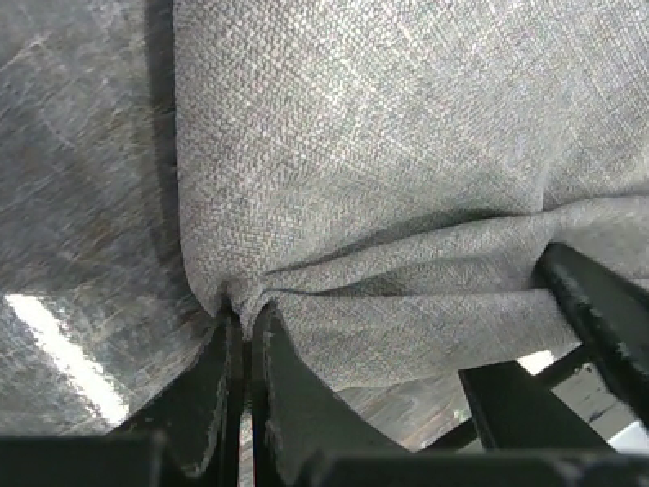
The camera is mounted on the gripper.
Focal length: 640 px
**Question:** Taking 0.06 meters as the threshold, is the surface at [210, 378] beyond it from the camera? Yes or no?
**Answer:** yes

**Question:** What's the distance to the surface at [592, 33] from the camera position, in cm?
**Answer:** approx. 15.7 centimeters

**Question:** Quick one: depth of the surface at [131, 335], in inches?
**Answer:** approx. 5.4 inches

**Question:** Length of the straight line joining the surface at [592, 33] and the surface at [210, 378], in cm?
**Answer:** approx. 12.2 centimeters

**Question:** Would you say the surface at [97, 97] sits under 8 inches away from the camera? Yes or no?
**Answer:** yes

